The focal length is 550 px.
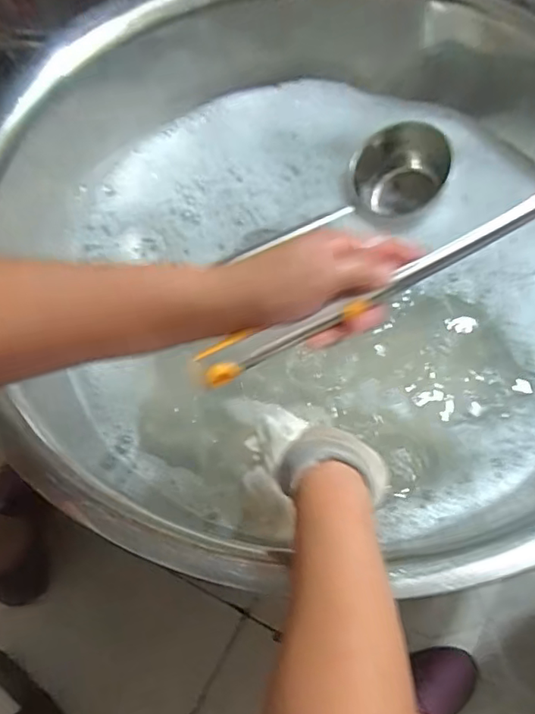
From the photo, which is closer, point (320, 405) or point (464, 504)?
point (464, 504)

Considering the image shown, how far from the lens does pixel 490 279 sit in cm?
64.7

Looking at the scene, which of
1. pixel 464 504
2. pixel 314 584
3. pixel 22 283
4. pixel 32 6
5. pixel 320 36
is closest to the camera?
pixel 314 584

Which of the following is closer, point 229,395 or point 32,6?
point 229,395

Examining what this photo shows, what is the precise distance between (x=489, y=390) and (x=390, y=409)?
0.367 feet

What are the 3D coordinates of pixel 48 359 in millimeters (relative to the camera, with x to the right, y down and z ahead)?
(-140, 10, 365)

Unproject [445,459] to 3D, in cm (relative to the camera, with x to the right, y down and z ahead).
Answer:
(18.7, 11.7, 55.0)

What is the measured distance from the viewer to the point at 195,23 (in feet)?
2.51

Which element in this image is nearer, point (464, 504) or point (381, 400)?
point (464, 504)

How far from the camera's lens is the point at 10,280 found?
1.122ft

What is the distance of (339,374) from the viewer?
60.4 cm

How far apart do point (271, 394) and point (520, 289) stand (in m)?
0.31

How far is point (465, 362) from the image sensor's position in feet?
2.00

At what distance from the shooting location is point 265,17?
77.3cm

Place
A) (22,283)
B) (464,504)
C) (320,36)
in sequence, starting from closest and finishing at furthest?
(22,283) → (464,504) → (320,36)

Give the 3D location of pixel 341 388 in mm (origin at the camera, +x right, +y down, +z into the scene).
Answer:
(83, 47, 594)

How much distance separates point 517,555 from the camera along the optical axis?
1.222 feet

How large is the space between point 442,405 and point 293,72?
502 mm

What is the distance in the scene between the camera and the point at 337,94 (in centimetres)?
81.8

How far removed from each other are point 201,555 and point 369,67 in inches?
26.84

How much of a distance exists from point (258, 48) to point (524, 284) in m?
0.46

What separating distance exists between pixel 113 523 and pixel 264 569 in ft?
0.40

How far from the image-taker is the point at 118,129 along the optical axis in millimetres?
818
